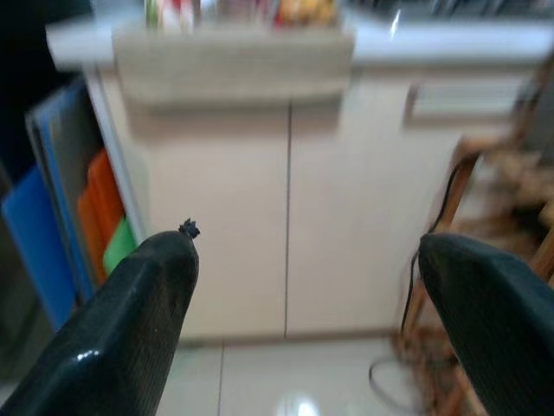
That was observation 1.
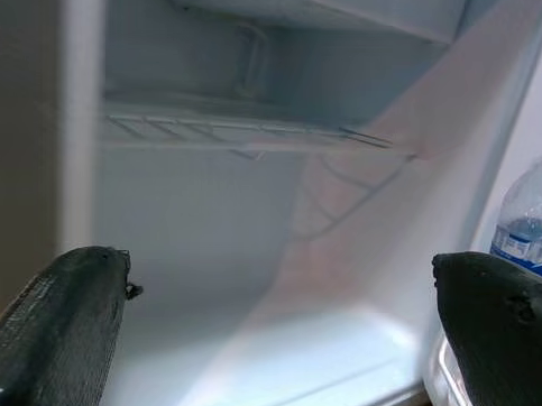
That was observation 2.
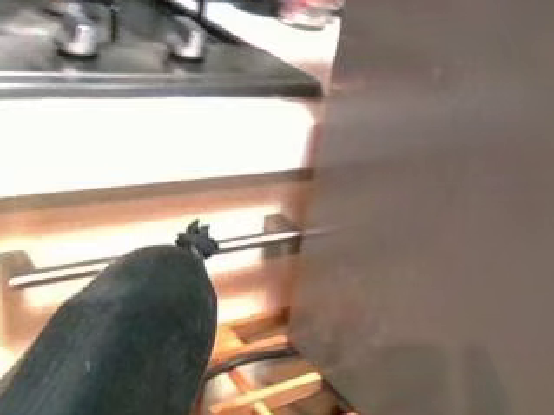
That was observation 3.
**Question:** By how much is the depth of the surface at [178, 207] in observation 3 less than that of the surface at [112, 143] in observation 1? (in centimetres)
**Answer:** 7.8 centimeters.

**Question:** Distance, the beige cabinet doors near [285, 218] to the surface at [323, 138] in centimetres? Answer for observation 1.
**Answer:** 17.3 centimeters.

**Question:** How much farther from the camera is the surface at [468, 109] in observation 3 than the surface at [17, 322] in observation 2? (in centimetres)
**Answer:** 29.9 centimeters.

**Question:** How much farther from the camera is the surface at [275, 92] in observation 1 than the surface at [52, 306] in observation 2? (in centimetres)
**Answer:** 43.0 centimeters.

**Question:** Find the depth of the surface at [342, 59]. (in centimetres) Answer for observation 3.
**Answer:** 45.4 centimeters.

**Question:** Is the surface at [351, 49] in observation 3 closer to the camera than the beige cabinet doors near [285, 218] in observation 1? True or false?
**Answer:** True.

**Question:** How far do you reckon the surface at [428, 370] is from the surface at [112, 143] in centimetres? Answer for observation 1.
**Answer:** 79.0 centimeters.

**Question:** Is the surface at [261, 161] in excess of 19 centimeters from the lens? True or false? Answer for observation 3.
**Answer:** True.

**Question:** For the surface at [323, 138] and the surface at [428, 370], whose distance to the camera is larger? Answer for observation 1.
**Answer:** The surface at [428, 370].

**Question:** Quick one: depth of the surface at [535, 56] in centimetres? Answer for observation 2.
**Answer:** 37.4 centimeters.

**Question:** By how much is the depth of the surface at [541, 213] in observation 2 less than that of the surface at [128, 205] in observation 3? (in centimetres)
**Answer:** 18.7 centimeters.

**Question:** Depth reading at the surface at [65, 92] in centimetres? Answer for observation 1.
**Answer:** 50.0 centimeters.

